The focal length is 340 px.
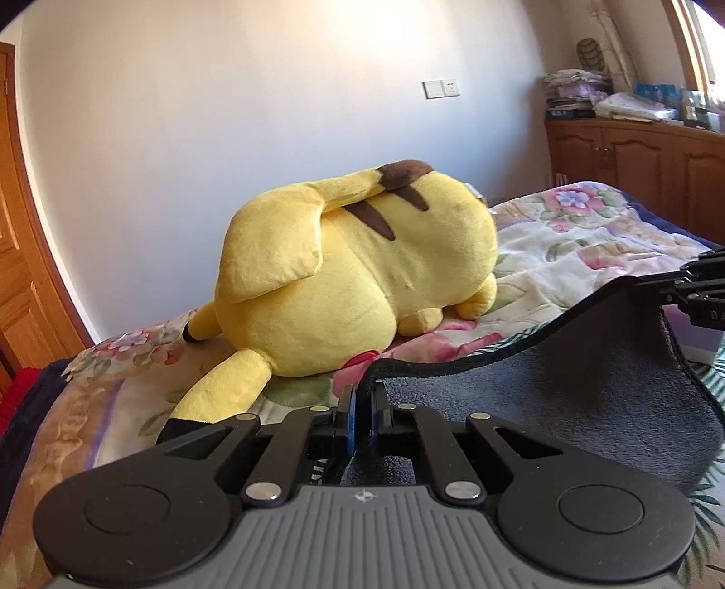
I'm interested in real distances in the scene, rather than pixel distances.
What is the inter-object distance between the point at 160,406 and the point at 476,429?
0.455 metres

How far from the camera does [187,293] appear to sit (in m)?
1.350

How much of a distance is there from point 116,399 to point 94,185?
121.2cm

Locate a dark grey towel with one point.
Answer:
[567,394]

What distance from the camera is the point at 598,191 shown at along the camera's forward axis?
27.96 inches

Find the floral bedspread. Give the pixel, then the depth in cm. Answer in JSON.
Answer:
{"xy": [567, 236], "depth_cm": 58.8}

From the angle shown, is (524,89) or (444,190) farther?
(524,89)

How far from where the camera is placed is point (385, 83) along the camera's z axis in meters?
1.174

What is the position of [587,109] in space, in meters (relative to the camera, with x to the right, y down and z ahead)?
(1.026, -0.945, 1.089)

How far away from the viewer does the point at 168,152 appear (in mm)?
1077

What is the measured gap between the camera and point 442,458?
0.233 ft

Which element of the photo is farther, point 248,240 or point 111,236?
point 111,236

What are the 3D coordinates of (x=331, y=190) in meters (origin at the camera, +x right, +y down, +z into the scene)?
(-0.042, -0.146, 0.381)

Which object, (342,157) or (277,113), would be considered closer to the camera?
(277,113)

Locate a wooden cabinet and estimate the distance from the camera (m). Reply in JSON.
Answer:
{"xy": [635, 168], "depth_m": 0.964}

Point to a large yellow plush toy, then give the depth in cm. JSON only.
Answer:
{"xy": [354, 277], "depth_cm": 38.2}

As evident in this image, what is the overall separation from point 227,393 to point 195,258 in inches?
46.54

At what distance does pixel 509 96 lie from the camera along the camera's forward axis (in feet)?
4.228

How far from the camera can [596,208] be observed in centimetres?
65.7

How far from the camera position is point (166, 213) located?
46.43 inches

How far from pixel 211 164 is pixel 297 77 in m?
0.493
